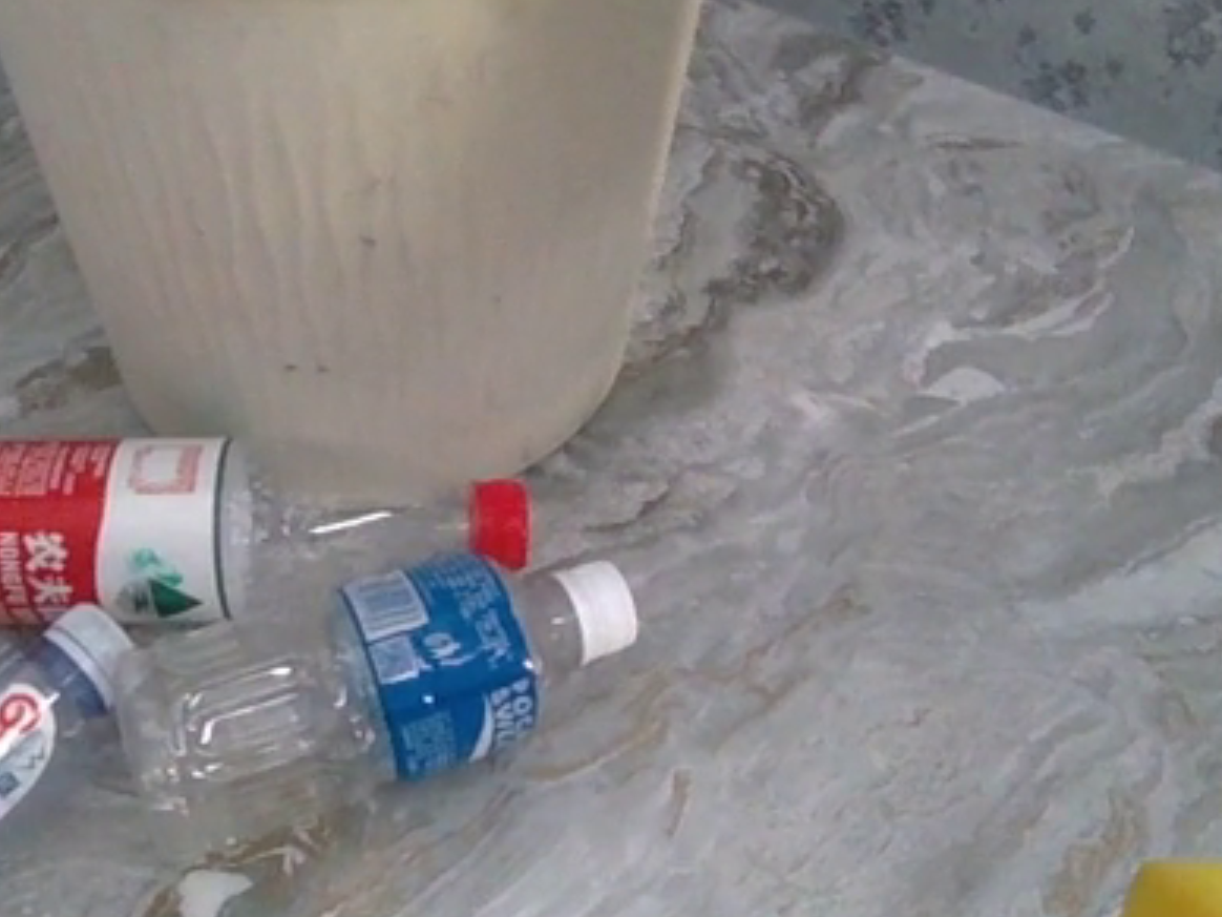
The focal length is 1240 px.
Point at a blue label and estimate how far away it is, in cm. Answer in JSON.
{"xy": [439, 625], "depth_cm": 36.4}
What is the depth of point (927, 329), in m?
0.544
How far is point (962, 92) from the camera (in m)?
0.672
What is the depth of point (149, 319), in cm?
42.1
